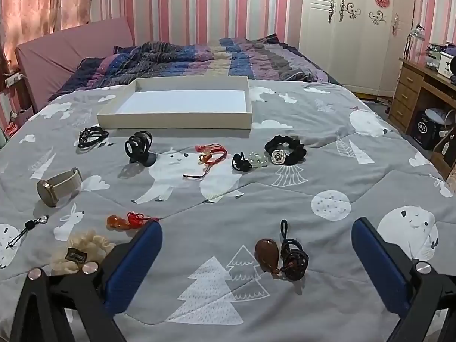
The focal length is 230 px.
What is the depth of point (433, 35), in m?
1.94
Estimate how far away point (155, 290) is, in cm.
17.8
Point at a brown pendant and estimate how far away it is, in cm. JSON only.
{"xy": [266, 249], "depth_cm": 22.6}
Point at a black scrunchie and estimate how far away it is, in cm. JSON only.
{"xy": [297, 155], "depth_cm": 36.1}
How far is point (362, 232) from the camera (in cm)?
10.0
